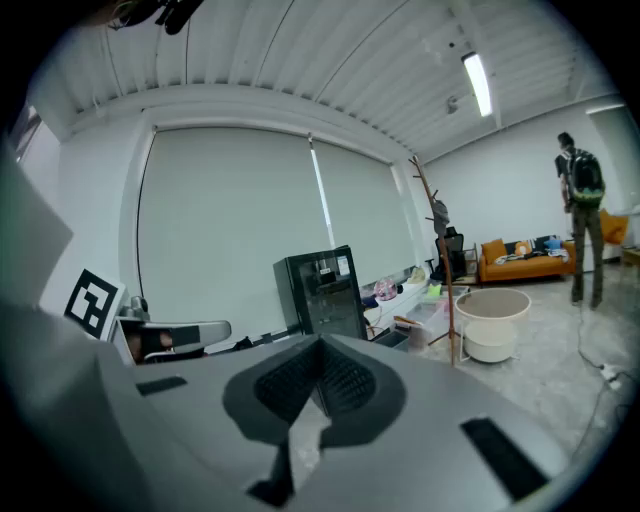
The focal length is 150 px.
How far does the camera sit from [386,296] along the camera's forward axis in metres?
1.69

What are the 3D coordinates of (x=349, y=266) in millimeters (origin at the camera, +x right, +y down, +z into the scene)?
(161, 50, 865)

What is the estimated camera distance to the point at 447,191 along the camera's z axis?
7.938ft

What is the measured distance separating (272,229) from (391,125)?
8.286 feet

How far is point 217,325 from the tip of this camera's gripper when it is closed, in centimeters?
12.8

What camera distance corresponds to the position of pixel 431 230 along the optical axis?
254.0 centimetres

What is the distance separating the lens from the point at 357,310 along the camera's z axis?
86.1 cm

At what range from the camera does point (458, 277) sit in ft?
5.79

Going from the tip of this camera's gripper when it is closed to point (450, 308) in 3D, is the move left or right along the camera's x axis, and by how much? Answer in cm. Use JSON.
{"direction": "right", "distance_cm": 105.0}

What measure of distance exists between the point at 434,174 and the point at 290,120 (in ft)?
9.97

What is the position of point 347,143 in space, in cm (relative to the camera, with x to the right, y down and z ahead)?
(36.9, -164.1, 184.6)

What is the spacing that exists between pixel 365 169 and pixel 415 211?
1.15m

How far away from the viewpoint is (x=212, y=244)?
40.45 inches

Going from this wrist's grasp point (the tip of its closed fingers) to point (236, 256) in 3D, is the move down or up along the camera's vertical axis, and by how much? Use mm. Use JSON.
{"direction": "up", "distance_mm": 64}

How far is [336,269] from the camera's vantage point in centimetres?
82.1

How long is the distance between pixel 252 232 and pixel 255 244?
106 mm

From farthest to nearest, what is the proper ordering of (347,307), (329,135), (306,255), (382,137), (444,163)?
1. (444,163)
2. (382,137)
3. (329,135)
4. (347,307)
5. (306,255)

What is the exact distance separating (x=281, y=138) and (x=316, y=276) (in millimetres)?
1654

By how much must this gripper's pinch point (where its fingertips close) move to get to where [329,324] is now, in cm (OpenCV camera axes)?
(4.8, 29.9, 65.4)

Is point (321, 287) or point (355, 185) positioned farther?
point (355, 185)

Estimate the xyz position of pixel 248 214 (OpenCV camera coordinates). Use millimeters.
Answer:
(-626, -372, 1192)

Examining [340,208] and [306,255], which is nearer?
[306,255]

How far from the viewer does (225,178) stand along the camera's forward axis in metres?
1.11

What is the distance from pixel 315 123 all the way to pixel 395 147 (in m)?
1.70

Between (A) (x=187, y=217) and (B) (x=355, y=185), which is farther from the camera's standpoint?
(B) (x=355, y=185)

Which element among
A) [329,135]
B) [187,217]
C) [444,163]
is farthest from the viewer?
[444,163]

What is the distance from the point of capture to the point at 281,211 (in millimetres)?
1345
